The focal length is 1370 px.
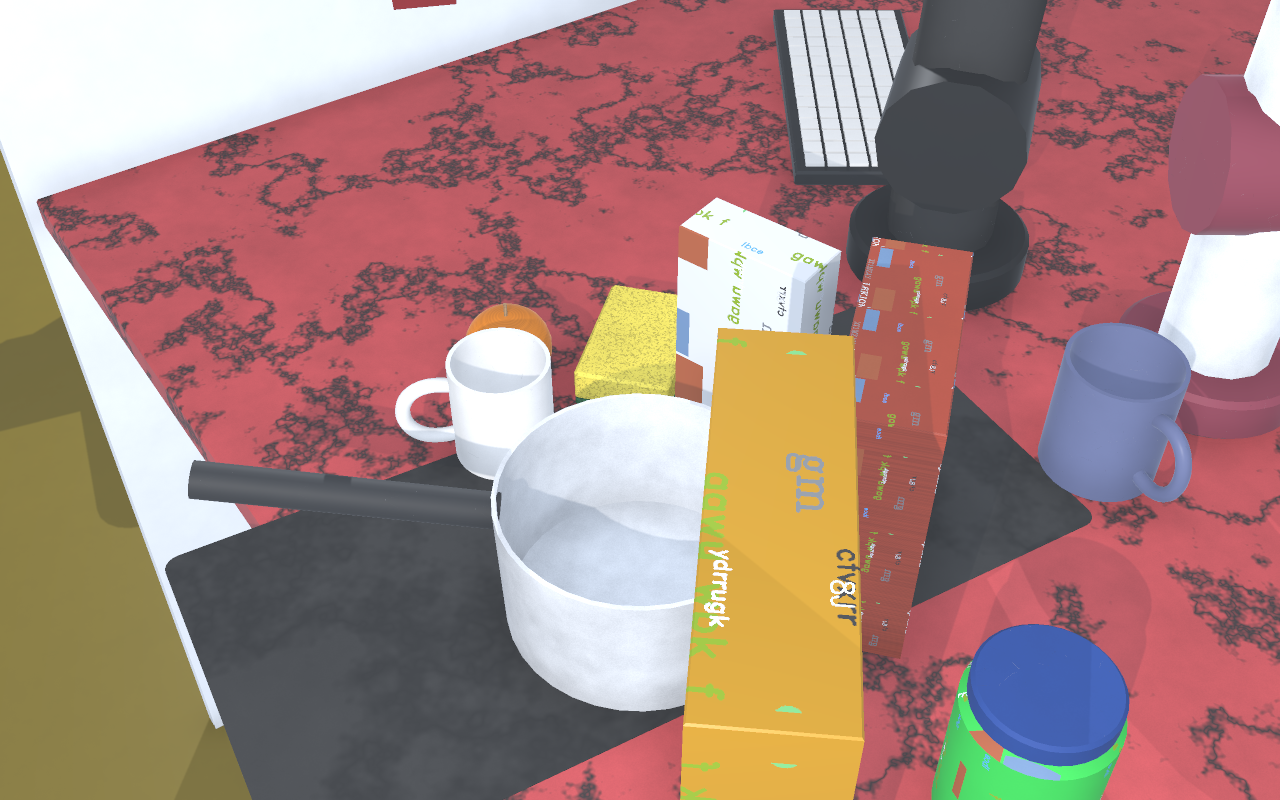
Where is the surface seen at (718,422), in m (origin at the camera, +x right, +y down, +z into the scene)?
(0.031, 0.009, 0.546)

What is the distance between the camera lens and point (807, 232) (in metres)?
1.134

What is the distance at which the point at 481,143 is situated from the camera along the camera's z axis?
4.049 ft

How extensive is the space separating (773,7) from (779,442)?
38.98 inches

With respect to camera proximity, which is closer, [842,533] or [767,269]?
[842,533]

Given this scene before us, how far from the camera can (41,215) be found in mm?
1178

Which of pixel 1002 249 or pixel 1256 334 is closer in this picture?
pixel 1256 334

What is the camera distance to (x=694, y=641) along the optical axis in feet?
1.530

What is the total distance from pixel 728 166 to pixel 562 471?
443 millimetres

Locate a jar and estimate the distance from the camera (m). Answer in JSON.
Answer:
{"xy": [1034, 720], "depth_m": 0.646}

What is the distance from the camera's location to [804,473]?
1.723 feet

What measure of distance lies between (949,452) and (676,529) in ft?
0.669

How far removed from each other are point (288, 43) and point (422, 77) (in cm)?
14.1

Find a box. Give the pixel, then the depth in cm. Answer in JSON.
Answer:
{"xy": [777, 577], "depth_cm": 48.7}

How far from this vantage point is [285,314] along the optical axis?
105.5cm

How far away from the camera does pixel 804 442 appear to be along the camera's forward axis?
538mm

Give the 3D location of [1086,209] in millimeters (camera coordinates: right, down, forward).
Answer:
(378, -161, 1158)

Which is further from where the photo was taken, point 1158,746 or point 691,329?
point 691,329

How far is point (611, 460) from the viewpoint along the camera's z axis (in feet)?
2.878
